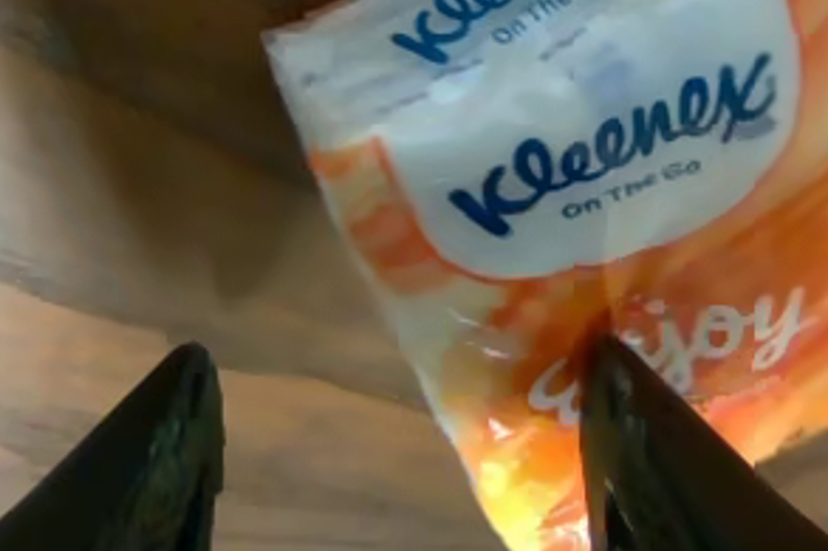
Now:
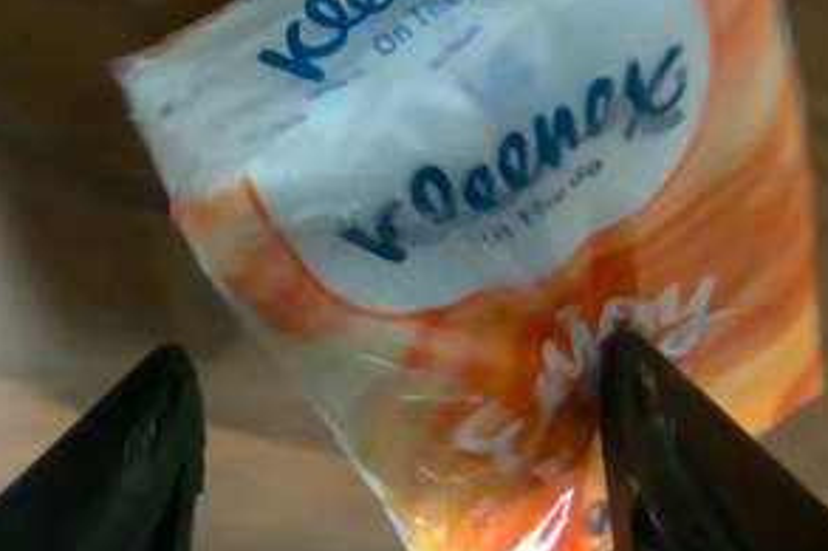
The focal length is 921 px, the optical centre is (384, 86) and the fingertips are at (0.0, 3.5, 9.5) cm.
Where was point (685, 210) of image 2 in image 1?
[772, 211]
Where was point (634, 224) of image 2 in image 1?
[725, 221]
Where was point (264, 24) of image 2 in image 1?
[396, 11]
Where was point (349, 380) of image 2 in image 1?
[439, 332]
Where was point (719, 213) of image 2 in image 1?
[803, 217]
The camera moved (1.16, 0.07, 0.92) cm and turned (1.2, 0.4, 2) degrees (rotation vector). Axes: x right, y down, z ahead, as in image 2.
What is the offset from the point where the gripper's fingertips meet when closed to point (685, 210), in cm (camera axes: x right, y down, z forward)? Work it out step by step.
Same point in image 1: (772, 211)
Lens distortion: small
With the camera's turn undone = (772, 211) rotated by (-1.2, -0.4, -2) degrees = (770, 217)
Shift in x = 770 - 685 = 85 px
Pixels from centre = 770 - 384 = 386 px
Depth = (focal length × move right - pixels from centre × move ahead) / shift = (921 × 1.16 - 386 × 0.92) / 85 = (1068.36 - 355.12) / 85 = 713.24 / 85 = 8.4 cm
Right of the camera = (x - centre x) × depth / focal length = (685 - 384) × 8.4 / 921 = 2.7 cm
Down from the camera = (y - centre y) × depth / focal length = (210 - 86) × 8.4 / 921 = 1.1 cm
From the fingertips = (right, down, depth) - fingertips = (2.7, 1.1, 8.4) - (0.0, 3.5, 9.5) = (2.7, -2.4, -1.1) cm
Between the fingers? no
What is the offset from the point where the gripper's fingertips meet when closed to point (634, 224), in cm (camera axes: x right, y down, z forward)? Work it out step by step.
Same point in image 1: (725, 221)
Lens distortion: small
With the camera's turn undone = (725, 221) rotated by (-1.2, -0.4, -2) degrees = (724, 228)
Shift in x = 724 - 634 = 90 px
Pixels from centre = 724 - 384 = 340 px
Depth = (focal length × move right - pixels from centre × move ahead) / shift = (921 × 1.16 - 340 × 0.92) / 90 = (1068.36 - 312.8) / 90 = 755.56 / 90 = 8.4 cm
Right of the camera = (x - centre x) × depth / focal length = (634 - 384) × 8.4 / 921 = 2.3 cm
Down from the camera = (y - centre y) × depth / focal length = (224 - 86) × 8.4 / 921 = 1.3 cm
From the fingertips = (right, down, depth) - fingertips = (2.3, 1.3, 8.4) - (0.0, 3.5, 9.5) = (2.3, -2.2, -1.1) cm
Between the fingers? no
